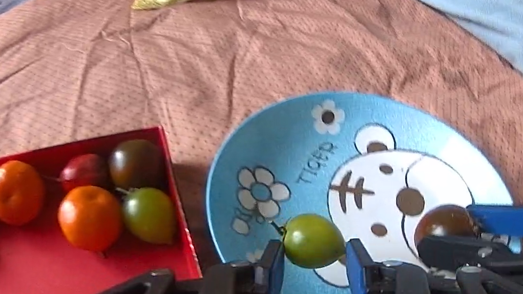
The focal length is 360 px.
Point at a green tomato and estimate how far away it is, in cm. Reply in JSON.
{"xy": [313, 241], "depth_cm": 14.9}
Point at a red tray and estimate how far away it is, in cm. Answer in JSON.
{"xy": [14, 289], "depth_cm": 14.9}
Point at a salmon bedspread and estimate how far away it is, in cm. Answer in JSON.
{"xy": [209, 55], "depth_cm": 33.5}
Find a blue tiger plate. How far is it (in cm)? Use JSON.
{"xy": [268, 153], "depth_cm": 25.4}
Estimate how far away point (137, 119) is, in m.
0.266
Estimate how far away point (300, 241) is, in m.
0.150
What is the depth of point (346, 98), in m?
0.286
